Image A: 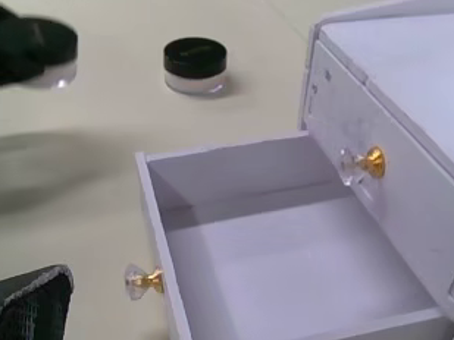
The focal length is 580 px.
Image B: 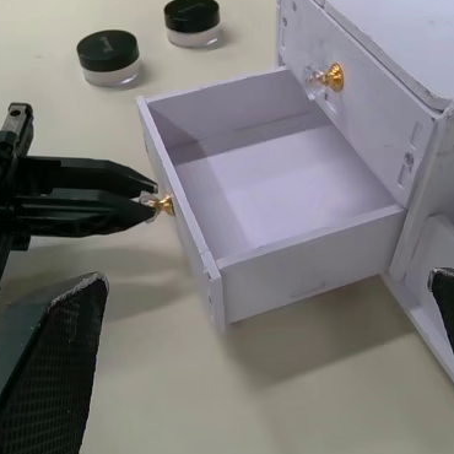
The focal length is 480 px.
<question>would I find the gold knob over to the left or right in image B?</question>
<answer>right</answer>
